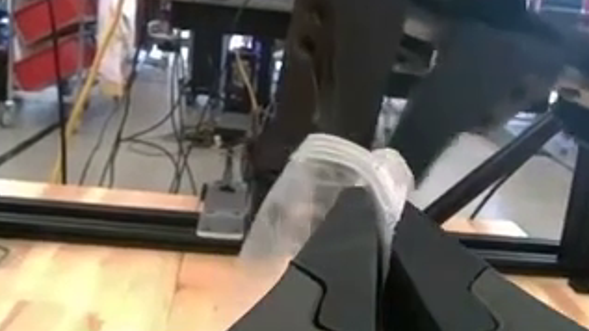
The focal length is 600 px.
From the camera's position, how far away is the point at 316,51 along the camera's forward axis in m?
0.163

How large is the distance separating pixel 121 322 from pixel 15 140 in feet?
10.916

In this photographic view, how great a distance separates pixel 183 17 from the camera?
0.991m

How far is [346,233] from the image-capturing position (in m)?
0.085

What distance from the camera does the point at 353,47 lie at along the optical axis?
0.156 meters

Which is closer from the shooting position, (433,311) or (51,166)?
(433,311)

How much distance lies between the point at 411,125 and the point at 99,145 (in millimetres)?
3309

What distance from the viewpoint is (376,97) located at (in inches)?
6.16

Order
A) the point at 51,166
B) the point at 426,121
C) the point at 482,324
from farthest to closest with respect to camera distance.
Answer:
the point at 51,166 > the point at 426,121 > the point at 482,324

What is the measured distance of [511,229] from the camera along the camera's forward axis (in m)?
0.818

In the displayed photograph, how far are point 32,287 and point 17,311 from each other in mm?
45

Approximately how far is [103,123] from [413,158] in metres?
3.673

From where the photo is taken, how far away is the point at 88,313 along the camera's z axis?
0.534 m

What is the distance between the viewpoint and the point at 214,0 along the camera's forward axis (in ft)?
3.201

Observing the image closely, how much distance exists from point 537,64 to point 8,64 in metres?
3.921

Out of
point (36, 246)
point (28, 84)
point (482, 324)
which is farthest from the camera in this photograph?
point (28, 84)

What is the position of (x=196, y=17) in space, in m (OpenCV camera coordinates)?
(-0.163, -0.246, 0.989)

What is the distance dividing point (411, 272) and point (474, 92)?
99 mm

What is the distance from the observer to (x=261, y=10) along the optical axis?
3.202 feet

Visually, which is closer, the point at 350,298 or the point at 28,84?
the point at 350,298

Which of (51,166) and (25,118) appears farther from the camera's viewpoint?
(25,118)

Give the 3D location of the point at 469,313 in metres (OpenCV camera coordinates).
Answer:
(0.018, 0.015, 0.064)

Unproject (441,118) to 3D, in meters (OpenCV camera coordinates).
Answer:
(0.040, -0.013, 0.161)
